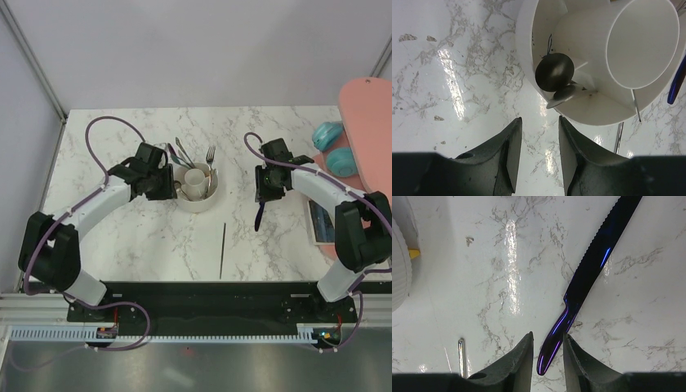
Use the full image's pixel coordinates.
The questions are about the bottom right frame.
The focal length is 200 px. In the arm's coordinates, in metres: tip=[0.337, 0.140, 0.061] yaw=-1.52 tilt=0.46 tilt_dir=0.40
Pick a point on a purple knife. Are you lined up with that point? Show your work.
Purple knife: at (591, 280)
Where the gripper would land: (556, 310)
Offset right in the image: about 0.031 m
Offset up in the image: about 0.033 m
Image right, in the arm's axes = (cos(yaw), sin(yaw)) = (cos(-1.52), sin(-1.52)) = (0.051, -0.999)
Image up, in the arm's axes = (-sin(yaw), cos(yaw)) = (0.999, 0.051)
Move = offset right * image right + offset up * image up = 0.031 * (0.051, -0.999) + 0.033 * (0.999, 0.051) = (0.035, -0.029) m
New position = tip + move = (0.337, 0.140) + (0.035, -0.029) = (0.372, 0.111) m
Length of the move = sqrt(0.035^2 + (-0.029)^2) = 0.045 m
Lined up (within 0.02 m)? 0.045 >= 0.02, so no
